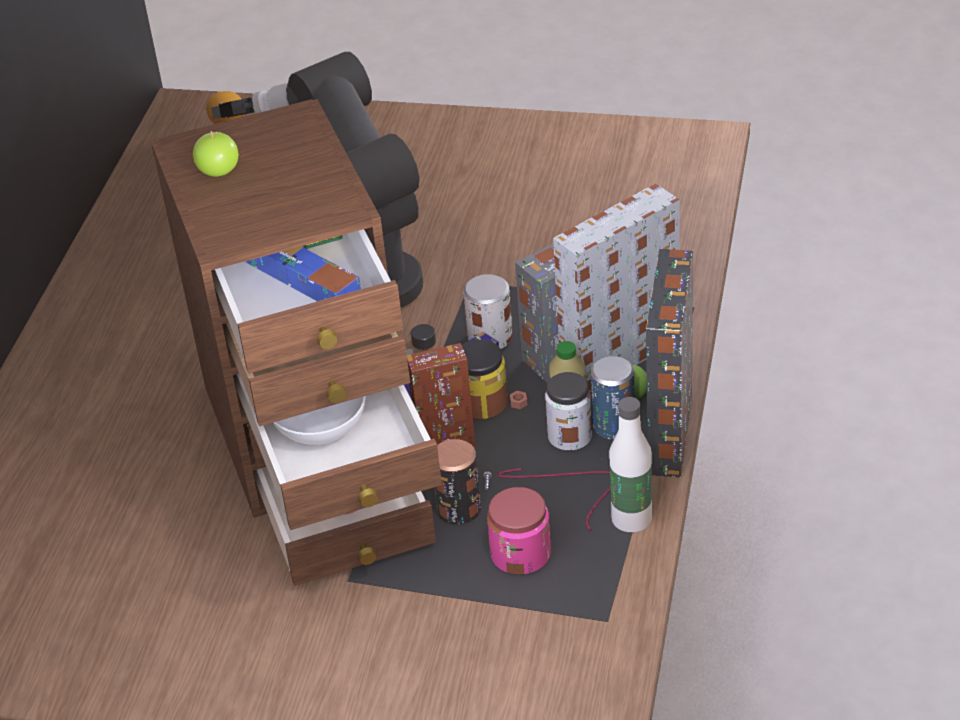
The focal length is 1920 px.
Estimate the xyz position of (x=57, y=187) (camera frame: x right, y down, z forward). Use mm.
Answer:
(-743, -303, 3378)

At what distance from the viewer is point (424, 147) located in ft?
11.836

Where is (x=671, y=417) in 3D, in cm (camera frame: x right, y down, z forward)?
(28.3, 8.5, 283.4)

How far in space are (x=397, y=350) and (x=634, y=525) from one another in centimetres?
47.4

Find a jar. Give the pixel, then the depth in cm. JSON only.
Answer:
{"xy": [519, 530], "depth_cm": 272.8}

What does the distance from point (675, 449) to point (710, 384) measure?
1.372 metres

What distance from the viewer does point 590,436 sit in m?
2.978

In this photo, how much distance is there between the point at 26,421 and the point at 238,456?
0.448 meters

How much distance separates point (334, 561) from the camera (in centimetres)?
278.2

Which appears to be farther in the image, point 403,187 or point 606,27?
point 606,27

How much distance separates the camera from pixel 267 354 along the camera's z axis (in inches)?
100.40

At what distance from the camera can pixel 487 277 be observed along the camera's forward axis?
313.1cm

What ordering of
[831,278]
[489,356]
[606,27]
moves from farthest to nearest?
[606,27] → [831,278] → [489,356]

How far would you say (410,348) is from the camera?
3.182 m

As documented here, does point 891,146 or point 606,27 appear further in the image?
point 606,27

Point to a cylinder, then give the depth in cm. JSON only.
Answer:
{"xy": [423, 336], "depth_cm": 316.7}

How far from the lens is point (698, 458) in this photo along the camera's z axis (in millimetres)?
4061

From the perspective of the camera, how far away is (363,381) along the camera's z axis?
2.635 m

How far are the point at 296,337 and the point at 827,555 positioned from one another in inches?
64.72
